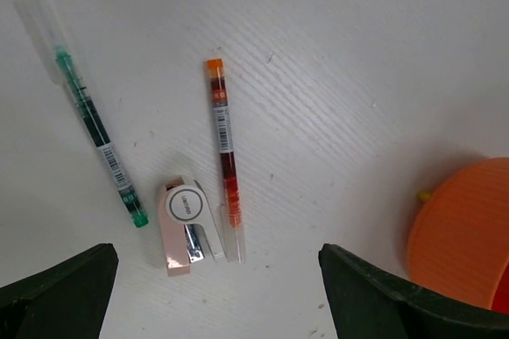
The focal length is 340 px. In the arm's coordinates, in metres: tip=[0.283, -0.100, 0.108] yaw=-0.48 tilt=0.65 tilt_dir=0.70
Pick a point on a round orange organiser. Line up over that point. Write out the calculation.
Round orange organiser: pixel (459, 236)
Spot straight below the gripper: (190, 208)
Error right in the image ~ 0.181 m
Error up in the image ~ -0.027 m
Image right, in the arm's axes = (cos(yaw), sin(yaw)) = (cos(-0.48), sin(-0.48)) = (0.887, -0.462)
Image up, in the arm's axes = (-sin(yaw), cos(yaw)) = (0.462, 0.887)
Move = error right * image right + error up * image up = 0.181 * (0.887, -0.462) + (-0.027) * (0.462, 0.887) = (0.148, -0.108) m
New position = tip + move = (0.283, -0.100) + (0.148, -0.108) = (0.431, -0.208) m
Length of the move = sqrt(0.148**2 + (-0.108)**2) = 0.183 m
Lined up before moving (within 0.02 m)? 0.183 >= 0.02, so no
